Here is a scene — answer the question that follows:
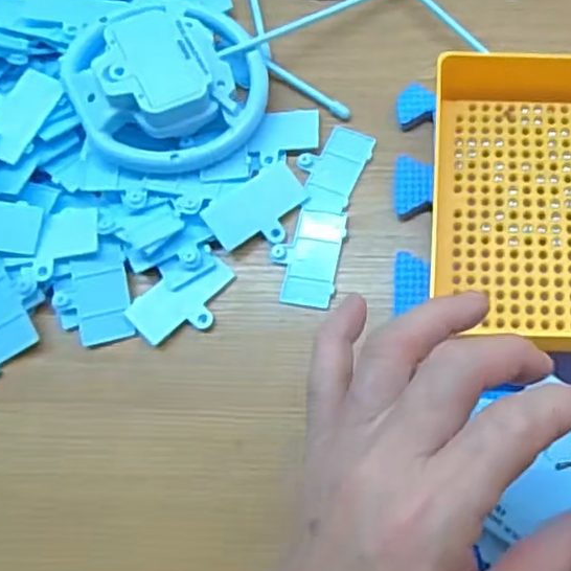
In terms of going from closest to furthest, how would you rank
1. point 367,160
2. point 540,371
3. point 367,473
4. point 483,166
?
point 367,473, point 540,371, point 483,166, point 367,160

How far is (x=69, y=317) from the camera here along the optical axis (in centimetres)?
36.0

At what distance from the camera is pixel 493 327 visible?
29.8 centimetres

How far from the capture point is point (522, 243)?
30.9 cm

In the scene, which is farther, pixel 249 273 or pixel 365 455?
pixel 249 273

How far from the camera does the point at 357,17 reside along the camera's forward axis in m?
0.40

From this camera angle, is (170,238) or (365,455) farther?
(170,238)

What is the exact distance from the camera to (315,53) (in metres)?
0.40

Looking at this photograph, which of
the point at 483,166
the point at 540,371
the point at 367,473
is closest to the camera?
the point at 367,473

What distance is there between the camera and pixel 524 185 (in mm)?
319

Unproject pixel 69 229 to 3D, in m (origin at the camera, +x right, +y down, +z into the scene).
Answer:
(-0.104, -0.030, 0.365)

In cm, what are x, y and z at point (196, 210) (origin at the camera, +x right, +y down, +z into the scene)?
(-4.2, -3.9, 35.5)

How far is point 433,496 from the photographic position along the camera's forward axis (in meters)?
0.17

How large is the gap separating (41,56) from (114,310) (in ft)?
0.51

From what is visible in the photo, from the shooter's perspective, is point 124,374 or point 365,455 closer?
point 365,455

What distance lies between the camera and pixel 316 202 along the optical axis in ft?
1.17

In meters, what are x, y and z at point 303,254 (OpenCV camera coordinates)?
(0.012, -0.017, 0.348)

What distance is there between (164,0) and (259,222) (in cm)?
14.4

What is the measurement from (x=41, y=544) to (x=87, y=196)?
0.558 ft

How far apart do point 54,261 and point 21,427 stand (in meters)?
0.08

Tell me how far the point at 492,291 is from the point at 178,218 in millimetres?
163

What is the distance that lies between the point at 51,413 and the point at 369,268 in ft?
0.56

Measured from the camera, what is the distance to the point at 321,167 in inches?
14.32
